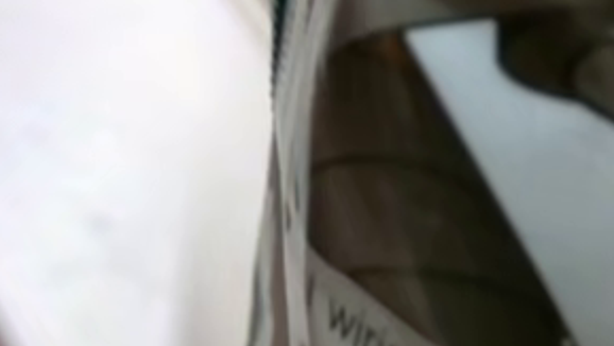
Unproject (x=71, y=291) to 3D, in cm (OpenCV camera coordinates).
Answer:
(-20.0, 10.4, 61.8)

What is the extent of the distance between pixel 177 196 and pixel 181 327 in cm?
10.6

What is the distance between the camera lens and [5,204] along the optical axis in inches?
25.77

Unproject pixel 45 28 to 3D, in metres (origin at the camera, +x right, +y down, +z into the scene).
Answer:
(-0.221, -0.123, 0.631)

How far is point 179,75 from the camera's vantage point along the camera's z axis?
56.4 cm

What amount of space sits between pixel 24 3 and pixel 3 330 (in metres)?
0.29

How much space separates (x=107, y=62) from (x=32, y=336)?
253 millimetres

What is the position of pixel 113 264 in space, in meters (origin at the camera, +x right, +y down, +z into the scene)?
(-0.159, 0.077, 0.597)

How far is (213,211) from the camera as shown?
21.62 inches

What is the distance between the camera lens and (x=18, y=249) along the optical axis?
0.65 m

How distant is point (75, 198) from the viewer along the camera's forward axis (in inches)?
24.27

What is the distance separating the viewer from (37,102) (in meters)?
0.64

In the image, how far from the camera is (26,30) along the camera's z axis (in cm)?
64.2

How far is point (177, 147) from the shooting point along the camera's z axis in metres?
0.57

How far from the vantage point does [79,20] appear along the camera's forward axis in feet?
2.01
